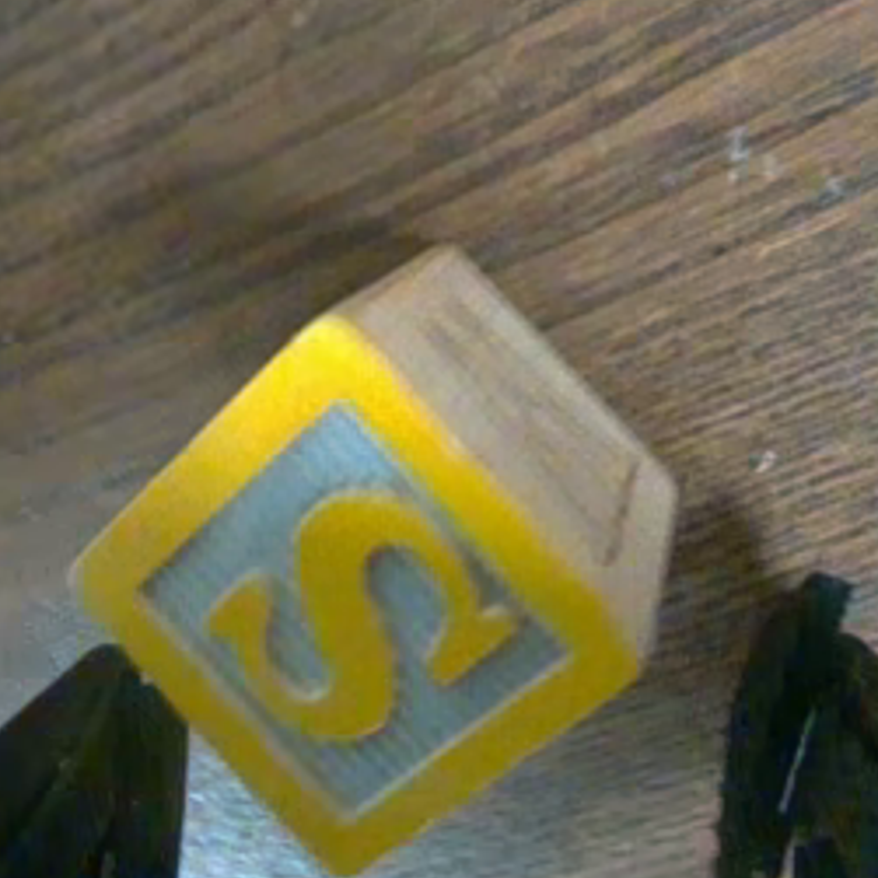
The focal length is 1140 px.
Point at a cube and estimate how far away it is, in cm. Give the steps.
Location: (369, 582)
Edges: (239, 396), (554, 733)
Apparent size = √((554 - 239)² + (733 - 396)²) = 461 px
Physical size ≈ 3.0 cm
Distance = focal length × physical size / apparent size = 1140 × 3.0 / 461 = 7.4 cm
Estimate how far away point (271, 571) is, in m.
0.08
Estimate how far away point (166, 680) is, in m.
0.08
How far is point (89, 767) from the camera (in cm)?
7.0
